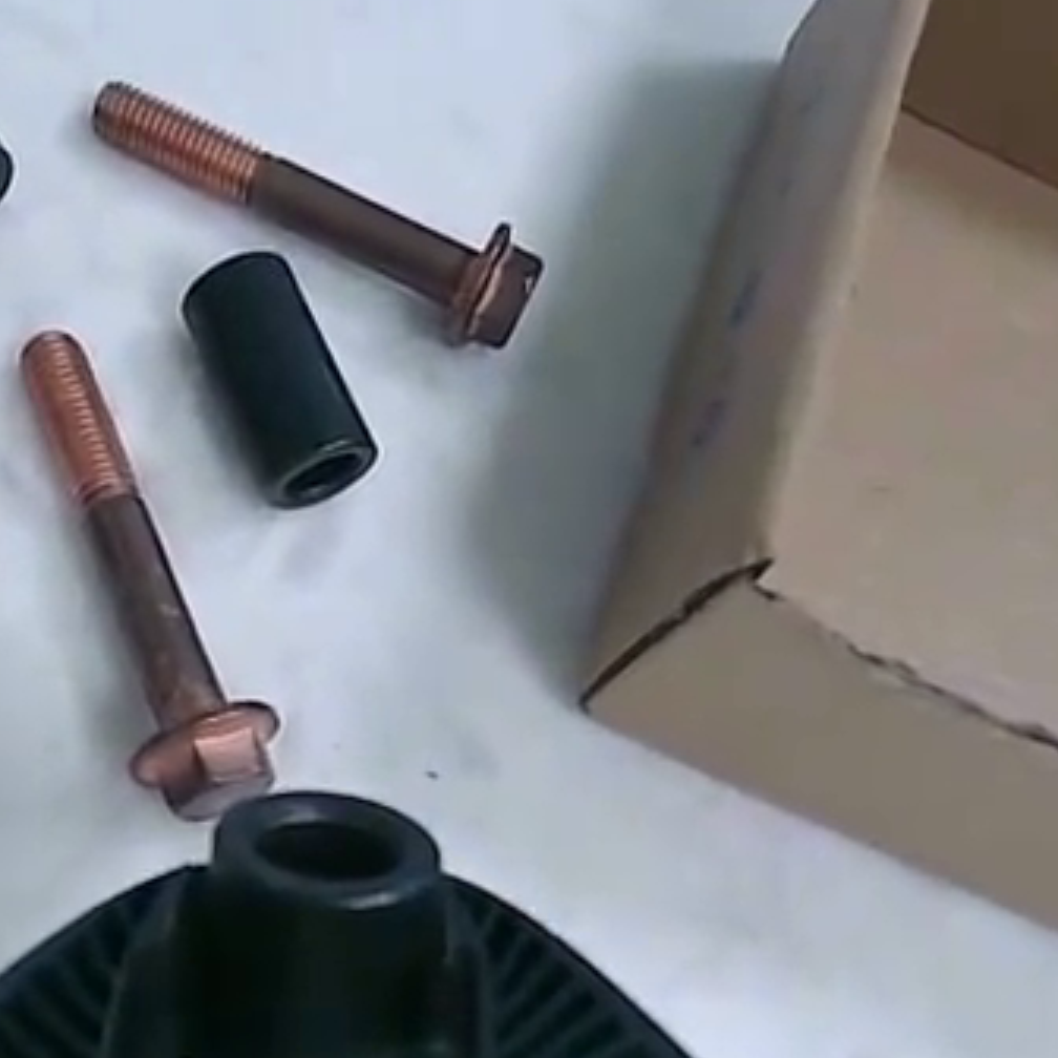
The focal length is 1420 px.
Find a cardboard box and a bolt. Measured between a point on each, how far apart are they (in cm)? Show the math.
Cardboard box: pixel (987, 580), depth ≈ 24.2 cm
Bolt: pixel (483, 288), depth ≈ 22.1 cm
Gap in the image plane ≈ 9.7 cm
Depth gap = 24.2 - 22.1 = 2.1 cm
Straight-line distance = √(gap in the image plane² + depth gap²) = √(9.7² + 2.1²) = 9.9 cm
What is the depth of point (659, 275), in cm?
25.0
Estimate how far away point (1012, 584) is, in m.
0.243
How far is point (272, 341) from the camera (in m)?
0.206
